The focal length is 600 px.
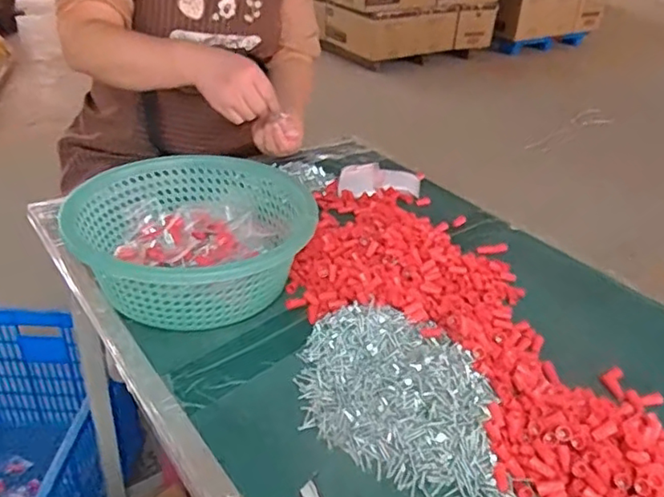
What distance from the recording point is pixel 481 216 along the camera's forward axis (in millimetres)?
935

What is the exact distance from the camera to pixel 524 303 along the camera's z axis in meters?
0.740

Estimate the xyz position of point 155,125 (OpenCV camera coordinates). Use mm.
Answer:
(-320, -223, 1083)

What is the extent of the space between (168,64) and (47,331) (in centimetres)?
81.0

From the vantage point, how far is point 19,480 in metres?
1.403

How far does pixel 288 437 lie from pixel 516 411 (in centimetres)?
20.4

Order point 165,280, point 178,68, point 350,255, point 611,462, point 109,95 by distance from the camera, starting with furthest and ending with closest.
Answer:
1. point 109,95
2. point 178,68
3. point 350,255
4. point 165,280
5. point 611,462

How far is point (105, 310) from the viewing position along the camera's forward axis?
2.158 feet

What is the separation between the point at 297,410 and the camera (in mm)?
560

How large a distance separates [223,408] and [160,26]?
0.726 m

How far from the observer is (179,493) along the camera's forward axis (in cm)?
104.8

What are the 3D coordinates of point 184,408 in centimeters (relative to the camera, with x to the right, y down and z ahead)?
(-13.8, 14.9, 55.7)

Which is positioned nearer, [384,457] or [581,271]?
[384,457]

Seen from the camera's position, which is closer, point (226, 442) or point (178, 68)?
point (226, 442)

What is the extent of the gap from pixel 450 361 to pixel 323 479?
164 mm

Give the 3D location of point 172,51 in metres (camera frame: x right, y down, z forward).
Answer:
(-0.235, -0.289, 0.880)

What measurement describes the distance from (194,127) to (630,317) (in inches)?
30.74

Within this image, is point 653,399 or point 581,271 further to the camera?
point 581,271

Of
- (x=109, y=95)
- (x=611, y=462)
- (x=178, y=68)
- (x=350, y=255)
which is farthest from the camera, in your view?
(x=109, y=95)

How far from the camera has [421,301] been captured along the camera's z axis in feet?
2.195

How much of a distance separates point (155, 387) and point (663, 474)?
0.449 m

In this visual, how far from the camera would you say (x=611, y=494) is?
0.471 meters

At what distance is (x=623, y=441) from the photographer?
51.2 centimetres
